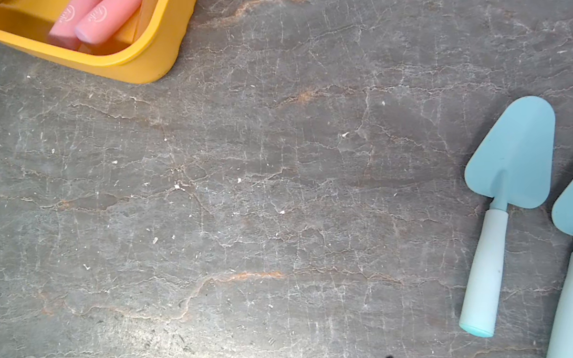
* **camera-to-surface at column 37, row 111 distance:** 360 millimeters
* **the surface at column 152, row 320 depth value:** 306 millimeters
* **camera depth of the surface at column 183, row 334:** 300 millimeters
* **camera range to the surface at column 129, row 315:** 309 millimeters
